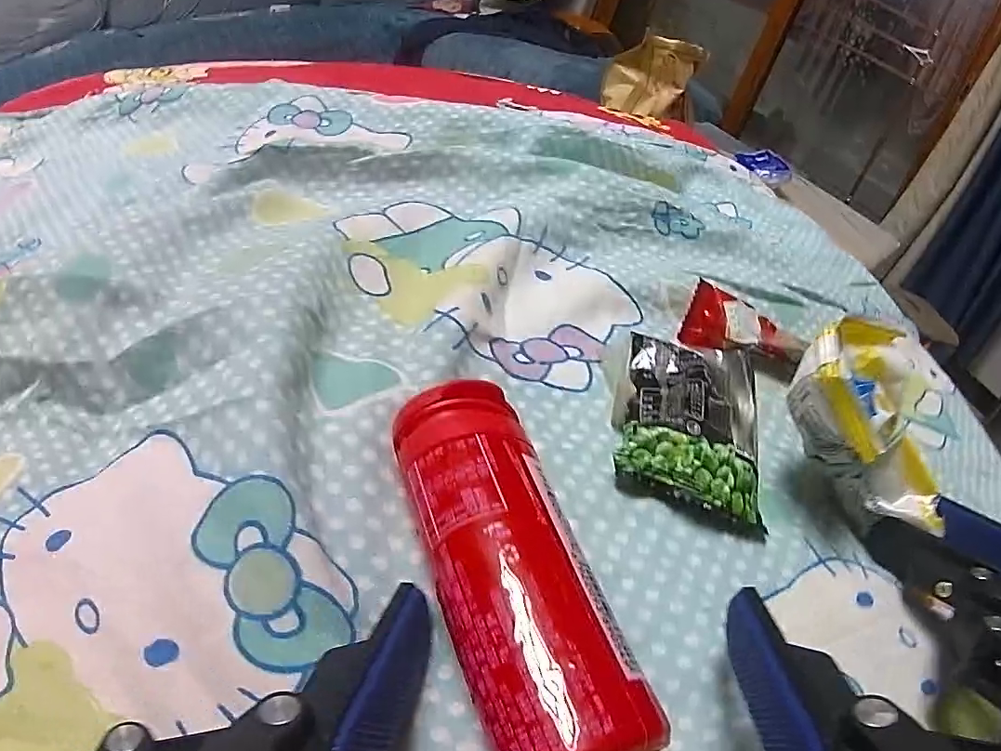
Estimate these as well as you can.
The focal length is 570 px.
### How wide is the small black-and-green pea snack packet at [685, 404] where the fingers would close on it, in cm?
4.5 centimeters

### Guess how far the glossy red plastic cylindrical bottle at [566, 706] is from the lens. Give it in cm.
8.9 centimeters

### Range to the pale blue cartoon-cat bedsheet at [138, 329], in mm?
128 millimeters

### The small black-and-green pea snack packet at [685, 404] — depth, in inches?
6.9 inches

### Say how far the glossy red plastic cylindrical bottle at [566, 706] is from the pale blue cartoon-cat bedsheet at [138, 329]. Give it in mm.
156 millimeters

